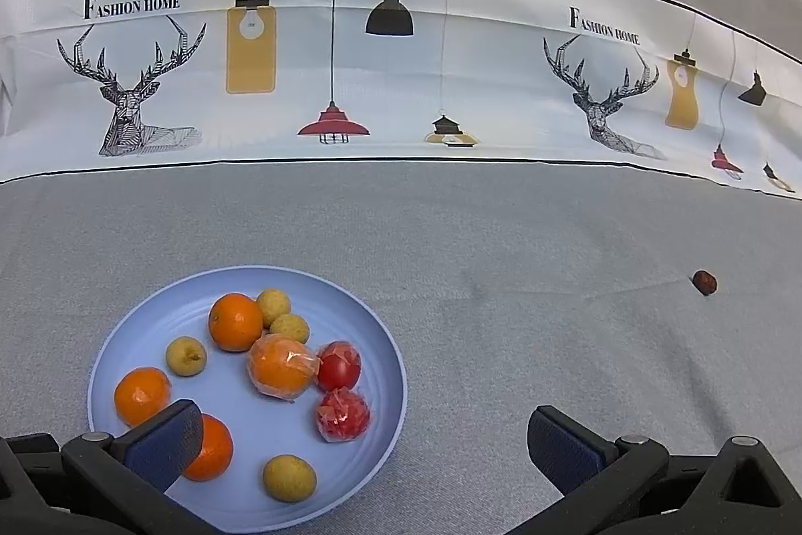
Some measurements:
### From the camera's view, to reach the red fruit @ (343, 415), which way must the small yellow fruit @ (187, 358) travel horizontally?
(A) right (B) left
A

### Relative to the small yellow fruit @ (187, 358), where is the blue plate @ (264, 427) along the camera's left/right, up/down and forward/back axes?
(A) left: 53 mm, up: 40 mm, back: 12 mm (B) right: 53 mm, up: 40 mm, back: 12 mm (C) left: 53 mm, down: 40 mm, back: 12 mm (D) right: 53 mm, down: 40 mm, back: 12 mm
D

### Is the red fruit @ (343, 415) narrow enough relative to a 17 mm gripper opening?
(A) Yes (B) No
B

